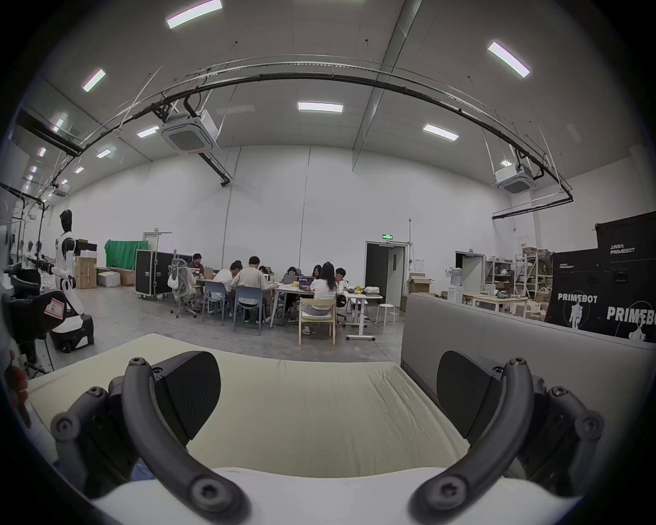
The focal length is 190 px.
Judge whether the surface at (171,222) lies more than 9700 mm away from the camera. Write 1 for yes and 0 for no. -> 0
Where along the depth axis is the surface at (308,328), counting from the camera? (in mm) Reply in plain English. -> From where the picture was taken, the surface at (308,328) is about 3217 mm away.
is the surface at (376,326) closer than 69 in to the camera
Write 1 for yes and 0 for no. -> 0
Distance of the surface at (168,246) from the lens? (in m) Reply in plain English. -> From where the picture was taken, the surface at (168,246) is about 5.616 m away.
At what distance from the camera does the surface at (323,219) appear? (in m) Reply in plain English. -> The camera sees the surface at (323,219) at a depth of 6.127 m.
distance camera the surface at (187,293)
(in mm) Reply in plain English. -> The camera sees the surface at (187,293) at a depth of 3149 mm.
